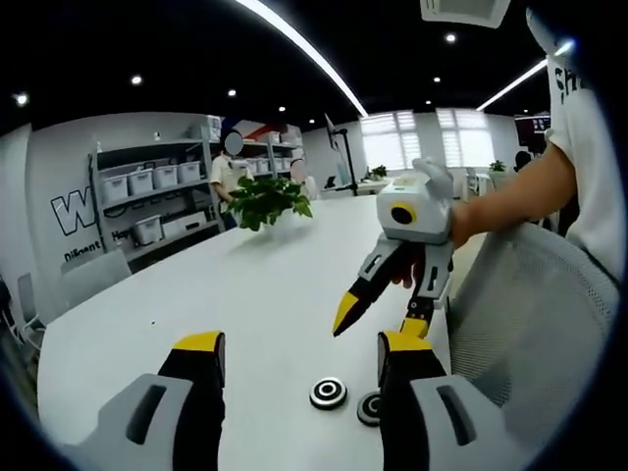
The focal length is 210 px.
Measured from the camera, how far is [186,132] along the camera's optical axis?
7.945ft

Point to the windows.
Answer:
(468, 142)

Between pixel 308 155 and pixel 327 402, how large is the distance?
6.310 metres

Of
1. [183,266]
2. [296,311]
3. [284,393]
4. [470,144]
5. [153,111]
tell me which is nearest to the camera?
[284,393]

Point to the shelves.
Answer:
[157,196]

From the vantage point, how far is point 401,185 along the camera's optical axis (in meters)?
0.179

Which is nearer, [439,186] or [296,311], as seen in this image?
[439,186]

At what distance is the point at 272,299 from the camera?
1.456 ft

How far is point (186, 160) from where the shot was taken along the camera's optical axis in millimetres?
2501

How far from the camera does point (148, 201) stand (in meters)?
2.057

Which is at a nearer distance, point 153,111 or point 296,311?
point 296,311

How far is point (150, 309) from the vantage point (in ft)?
1.440

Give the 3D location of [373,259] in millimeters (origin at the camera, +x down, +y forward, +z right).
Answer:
(23, 230, 75)

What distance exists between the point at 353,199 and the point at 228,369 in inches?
67.40

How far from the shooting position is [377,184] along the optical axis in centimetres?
338.2

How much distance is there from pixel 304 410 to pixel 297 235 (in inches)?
31.19

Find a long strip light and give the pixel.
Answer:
[302,43]

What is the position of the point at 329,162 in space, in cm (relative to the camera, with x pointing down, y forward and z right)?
(-223.1, 569.1, 60.6)

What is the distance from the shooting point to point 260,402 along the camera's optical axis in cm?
19.6

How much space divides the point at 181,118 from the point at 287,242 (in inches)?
120.81
